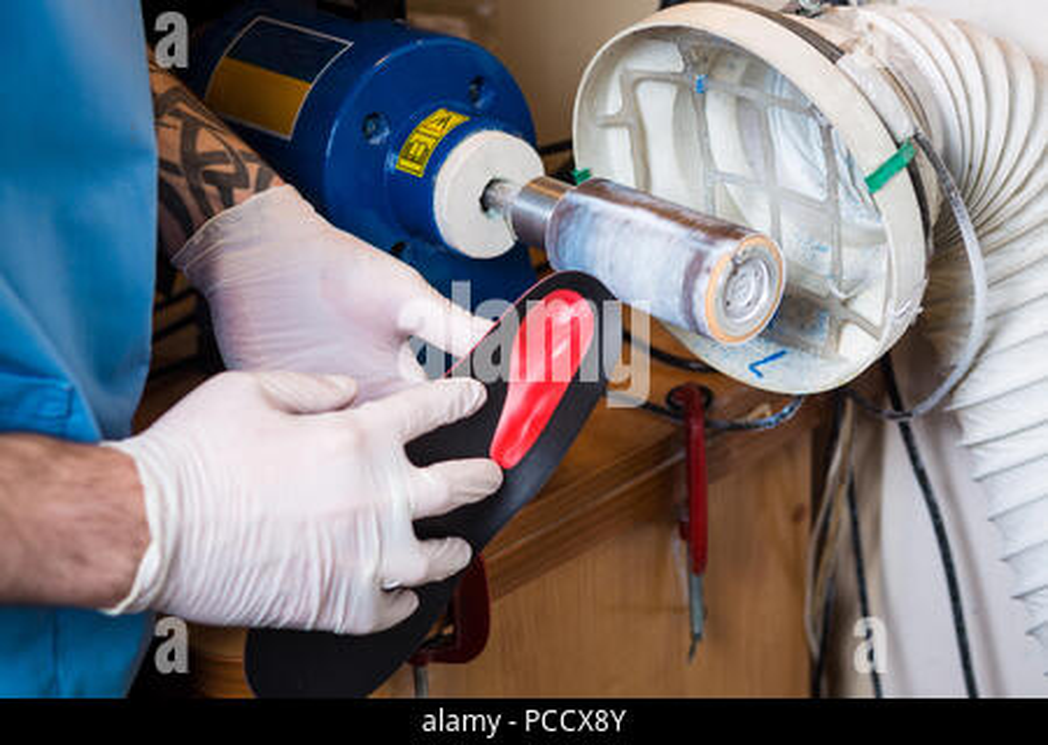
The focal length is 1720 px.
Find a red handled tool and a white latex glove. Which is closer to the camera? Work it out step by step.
Red handled tool: at (695, 504), depth ≈ 110.1 cm
White latex glove: at (299, 504), depth ≈ 85.0 cm
Comparison: 85.0 < 110.1
Closer to the camera: white latex glove
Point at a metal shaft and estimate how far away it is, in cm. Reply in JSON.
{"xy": [650, 252], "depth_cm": 90.9}
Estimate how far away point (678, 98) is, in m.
1.04
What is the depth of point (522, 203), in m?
1.00
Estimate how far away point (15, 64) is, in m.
0.86
